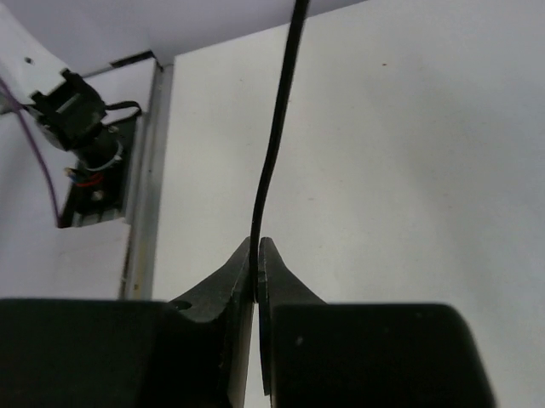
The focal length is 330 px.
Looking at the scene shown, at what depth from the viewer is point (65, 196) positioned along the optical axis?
51.9 centimetres

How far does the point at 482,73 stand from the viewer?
0.466 m

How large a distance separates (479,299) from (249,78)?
0.486m

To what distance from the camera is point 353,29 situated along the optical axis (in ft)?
1.990

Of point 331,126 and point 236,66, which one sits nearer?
point 331,126

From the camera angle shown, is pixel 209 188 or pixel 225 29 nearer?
pixel 209 188

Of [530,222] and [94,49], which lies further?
[94,49]

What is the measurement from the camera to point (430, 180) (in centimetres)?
38.6

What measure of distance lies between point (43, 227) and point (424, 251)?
20.46 inches

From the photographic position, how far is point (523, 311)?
0.946 feet

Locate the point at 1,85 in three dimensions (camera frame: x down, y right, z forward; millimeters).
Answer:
(-146, -320, 389)

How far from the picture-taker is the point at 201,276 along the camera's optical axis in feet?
1.255

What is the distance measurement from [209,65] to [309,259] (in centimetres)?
47.1

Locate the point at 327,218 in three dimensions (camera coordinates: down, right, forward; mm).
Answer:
(10, 63, 389)

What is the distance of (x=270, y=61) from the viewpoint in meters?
0.607

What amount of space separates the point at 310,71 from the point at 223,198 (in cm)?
28.0

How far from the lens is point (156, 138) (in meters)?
0.567

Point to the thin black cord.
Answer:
(277,137)
